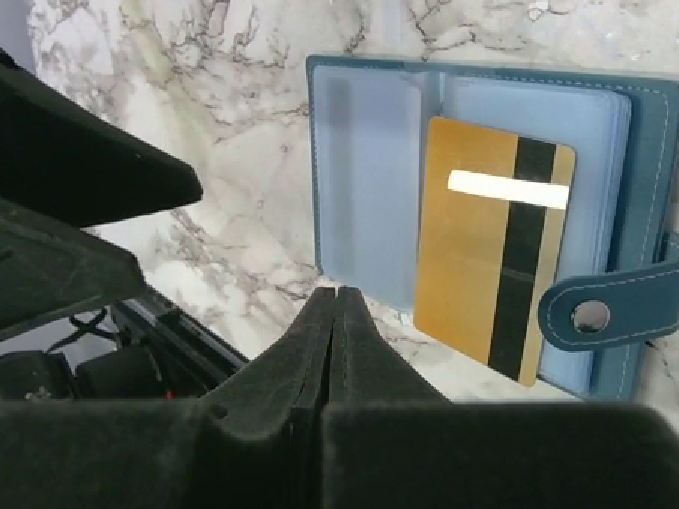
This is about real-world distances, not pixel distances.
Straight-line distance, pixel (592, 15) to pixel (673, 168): 5.0 cm.
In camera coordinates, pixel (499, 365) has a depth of 21.0 cm.
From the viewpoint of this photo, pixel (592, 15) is 16.1 cm away.
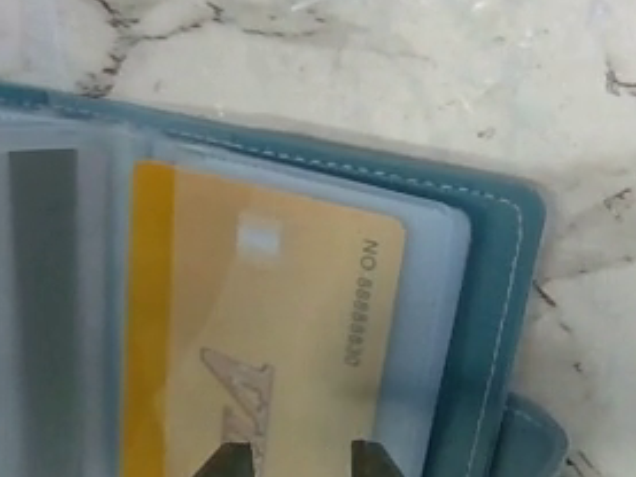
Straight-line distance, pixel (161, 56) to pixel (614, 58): 8.3 cm.
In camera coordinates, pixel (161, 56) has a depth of 17.7 cm.
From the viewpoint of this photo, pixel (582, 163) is 15.6 cm away.
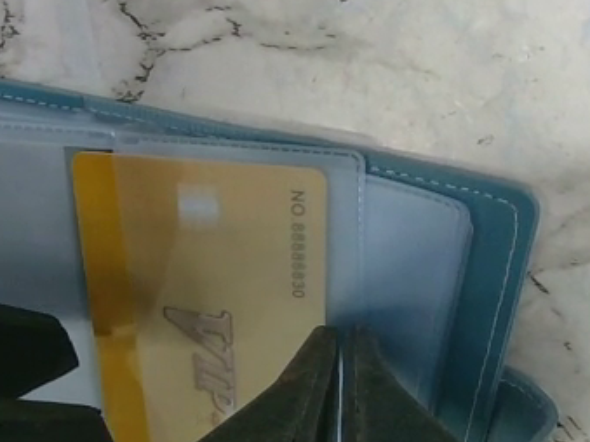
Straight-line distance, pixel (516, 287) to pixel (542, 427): 3.0 cm.
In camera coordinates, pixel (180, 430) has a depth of 16.9 cm.
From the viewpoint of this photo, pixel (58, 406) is 12.7 cm away.
